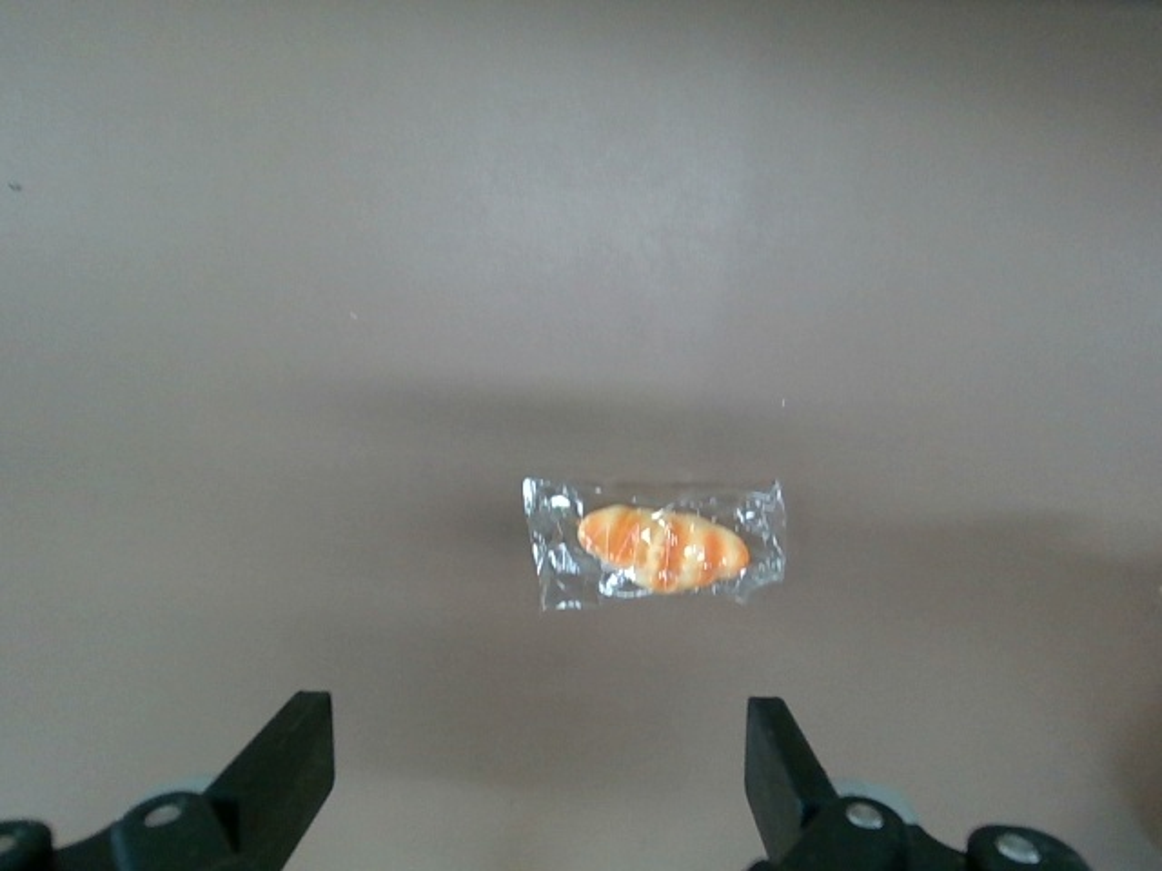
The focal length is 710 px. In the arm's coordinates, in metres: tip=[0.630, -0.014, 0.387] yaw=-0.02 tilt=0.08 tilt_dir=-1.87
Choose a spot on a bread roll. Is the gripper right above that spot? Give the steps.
Bread roll: pixel (663, 547)
Where the gripper would land: (578, 391)
Offset right in the image ≈ 0.063 m
Offset up in the image ≈ -0.113 m
Image right, in the arm's axes = (cos(yaw), sin(yaw)) = (cos(-0.02), sin(-0.02)) = (1.000, -0.020)
Image up, in the arm's axes = (-sin(yaw), cos(yaw)) = (0.020, 1.000)
Move = offset right × image right + offset up × image up = 0.063 × (1.000, -0.020) + (-0.113) × (0.020, 1.000) = (0.061, -0.114) m
Goal = tip + move = (0.630, -0.014) + (0.061, -0.114) = (0.691, -0.128) m
Length of the move = √(0.061² + (-0.114)²) = 0.129 m
Lined up (within 0.02 m)? 0.129 ≥ 0.02, so no
